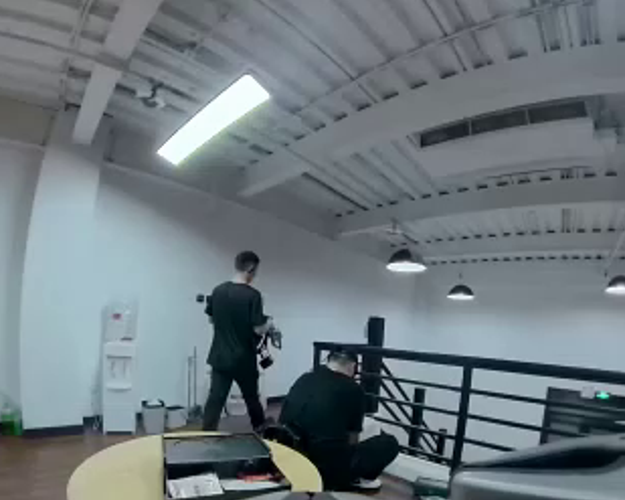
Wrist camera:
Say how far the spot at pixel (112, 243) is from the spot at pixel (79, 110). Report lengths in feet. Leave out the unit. 4.1
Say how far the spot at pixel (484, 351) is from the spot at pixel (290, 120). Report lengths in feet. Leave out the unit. 17.0
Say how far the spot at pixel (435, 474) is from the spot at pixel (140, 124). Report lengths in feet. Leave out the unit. 13.2
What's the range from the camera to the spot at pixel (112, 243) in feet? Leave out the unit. 8.9
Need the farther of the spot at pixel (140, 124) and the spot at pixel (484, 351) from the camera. spot at pixel (484, 351)
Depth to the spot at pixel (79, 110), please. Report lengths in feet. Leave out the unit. 6.9
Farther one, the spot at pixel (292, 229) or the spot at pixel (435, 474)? spot at pixel (292, 229)
